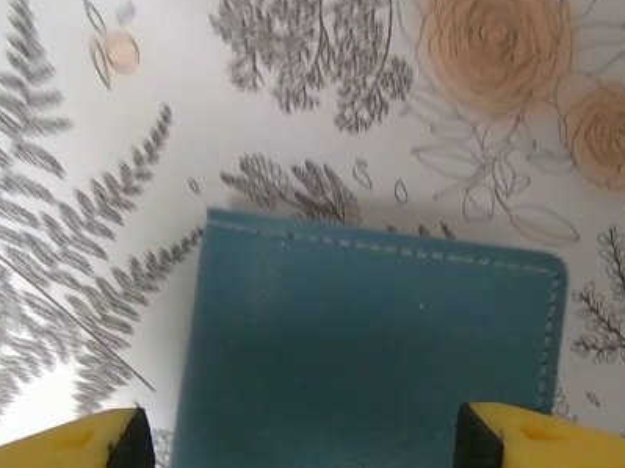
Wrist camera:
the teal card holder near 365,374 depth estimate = 12.1cm
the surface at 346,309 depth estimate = 12.1cm
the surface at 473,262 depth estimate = 11.9cm
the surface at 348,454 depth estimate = 12.1cm
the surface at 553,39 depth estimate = 15.5cm
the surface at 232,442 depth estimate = 12.2cm
